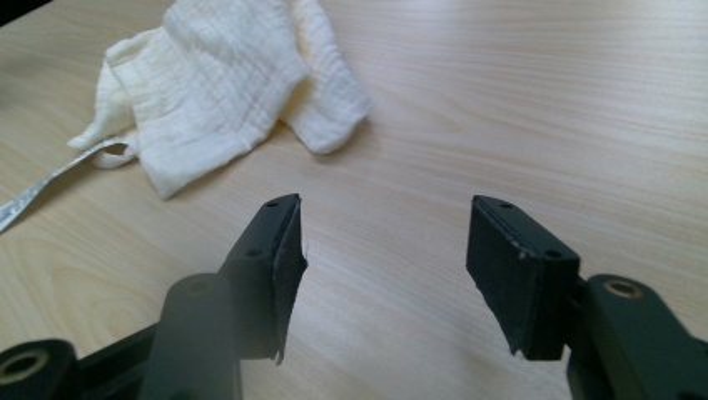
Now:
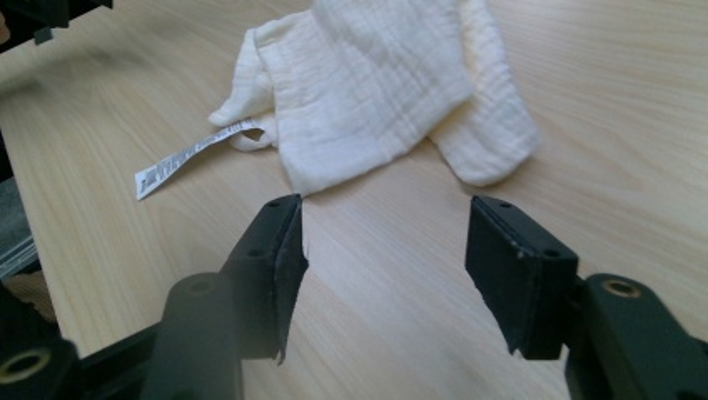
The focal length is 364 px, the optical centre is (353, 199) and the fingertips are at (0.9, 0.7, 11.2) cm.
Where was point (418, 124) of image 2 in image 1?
[267, 109]
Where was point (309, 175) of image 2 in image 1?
[169, 174]
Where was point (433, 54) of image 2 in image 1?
[267, 44]
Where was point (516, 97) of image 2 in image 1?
[345, 70]
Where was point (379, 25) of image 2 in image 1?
[224, 29]
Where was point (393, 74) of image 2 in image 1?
[240, 70]
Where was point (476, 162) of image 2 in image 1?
[321, 132]
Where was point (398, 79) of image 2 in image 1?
[244, 73]
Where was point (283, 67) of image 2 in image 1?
[139, 82]
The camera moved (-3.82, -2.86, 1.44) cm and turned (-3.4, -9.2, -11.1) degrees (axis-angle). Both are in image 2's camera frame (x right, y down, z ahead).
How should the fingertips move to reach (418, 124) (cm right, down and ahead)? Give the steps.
In image 1: (267, 109)
Lens distortion: small
Without the rotation = (267, 109) rotated by (3.4, 9.2, 11.1) degrees = (346, 79)
Shift in x = 346 - 418 = -72 px
Pixels from centre = 346 - 353 = -7 px
Depth = (focal length × move right - pixels from centre × move ahead) / shift = (364 × (-3.82) - (-7) × 1.44) / (-72) = (-1390.48 - (-10.08)) / (-72) = -1380.4 / (-72) = 19.2 cm
Right of the camera = (x - centre x) × depth / focal length = (418 - 353) × 19.2 / 364 = 3.4 cm
Down from the camera = (y - centre y) × depth / focal length = (124 - 199) × 19.2 / 364 = -4.0 cm
From the fingertips = (right, down, depth) - fingertips = (3.4, -4.0, 19.2) - (0.9, 0.7, 11.2) = (2.5, -4.7, 8.0) cm
Would the fingertips close on that exact spot? no
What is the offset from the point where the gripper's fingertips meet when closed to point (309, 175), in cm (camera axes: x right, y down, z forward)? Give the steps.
In image 1: (169, 174)
Lens distortion: small
Without the rotation = (169, 174) rotated by (3.4, 9.2, 11.1) degrees = (246, 127)
Shift in x = 246 - 309 = -63 px
Pixels from centre = 246 - 353 = -107 px
Depth = (focal length × move right - pixels from centre × move ahead) / shift = (364 × (-3.82) - (-107) × 1.44) / (-63) = (-1390.48 - (-154.08)) / (-63) = -1236.4 / (-63) = 19.6 cm
Right of the camera = (x - centre x) × depth / focal length = (309 - 353) × 19.6 / 364 = -2.4 cm
Down from the camera = (y - centre y) × depth / focal length = (175 - 199) × 19.6 / 364 = -1.3 cm
From the fingertips = (right, down, depth) - fingertips = (-2.4, -1.3, 19.6) - (0.9, 0.7, 11.2) = (-3.3, -2.0, 8.4) cm
Would the fingertips close on that exact spot? no
